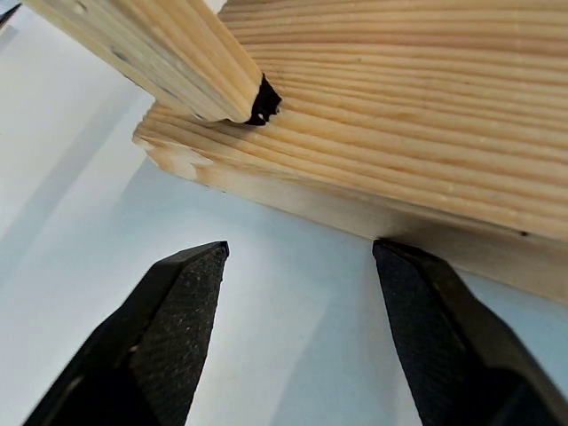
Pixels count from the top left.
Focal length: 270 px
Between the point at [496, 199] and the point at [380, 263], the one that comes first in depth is the point at [496, 199].
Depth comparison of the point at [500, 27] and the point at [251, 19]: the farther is the point at [251, 19].
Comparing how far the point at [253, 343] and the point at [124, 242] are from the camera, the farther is the point at [124, 242].
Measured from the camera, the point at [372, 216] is 3.4in away.
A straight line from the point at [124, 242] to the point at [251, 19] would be 5.2in long.
